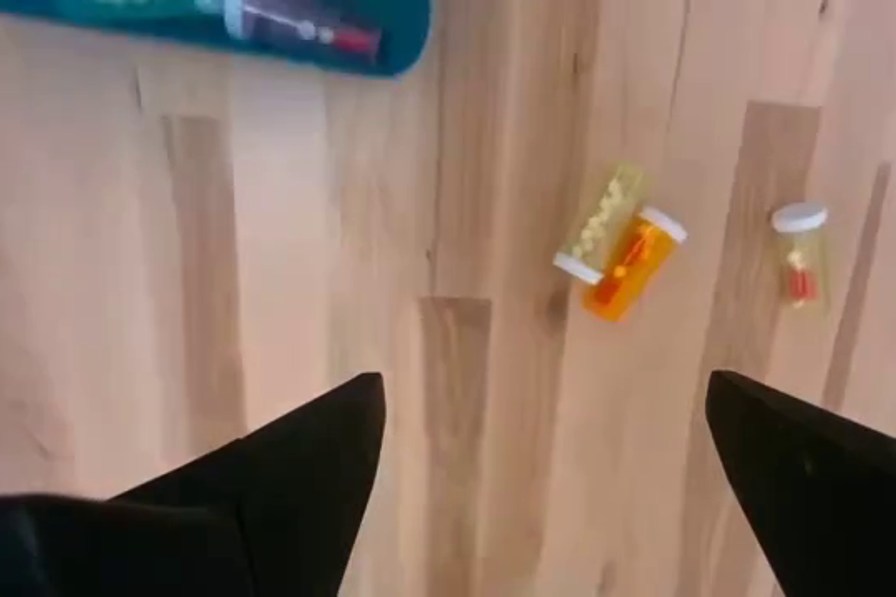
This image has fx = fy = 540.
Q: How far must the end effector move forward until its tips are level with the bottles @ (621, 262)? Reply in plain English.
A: Along the gripper's pointing direction, the bottles @ (621, 262) lies ahead of the fingertips by 7.1 inches.
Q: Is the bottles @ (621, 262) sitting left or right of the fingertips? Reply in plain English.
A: Relative to my fingers, the bottles @ (621, 262) is on my right.
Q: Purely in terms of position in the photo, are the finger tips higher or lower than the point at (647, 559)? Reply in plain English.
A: The finger tips are higher in the photo.
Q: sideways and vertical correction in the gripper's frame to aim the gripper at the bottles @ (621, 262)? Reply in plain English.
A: To line the gripper up with the bottles @ (621, 262) in its own frame, it should move 2.0 inches to the right and 0.8 inches down.
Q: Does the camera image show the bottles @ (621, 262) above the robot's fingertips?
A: Yes.
